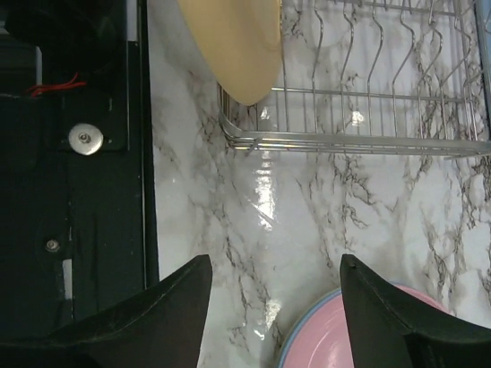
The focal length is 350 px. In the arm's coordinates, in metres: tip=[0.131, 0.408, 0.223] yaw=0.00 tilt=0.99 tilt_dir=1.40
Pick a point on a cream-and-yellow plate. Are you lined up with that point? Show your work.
Cream-and-yellow plate: pixel (236, 33)
Going straight down, the gripper lands at: (232, 256)
Error right in the image ~ -0.010 m
Error up in the image ~ 0.145 m
Image right, in the arm's axes = (cos(yaw), sin(yaw)) = (cos(0.00), sin(0.00)) = (1.000, 0.000)
Image up, in the arm's axes = (-sin(yaw), cos(yaw)) = (0.000, 1.000)
Move = error right * image right + error up * image up = -0.010 * (1.000, 0.000) + 0.145 * (0.000, 1.000) = (-0.010, 0.145) m
New position = tip + move = (0.131, 0.408) + (-0.010, 0.145) = (0.121, 0.553) m
Distance to move = sqrt((-0.010)**2 + 0.145**2) = 0.145 m
Lined up (within 0.02 m)? 0.145 >= 0.02, so no
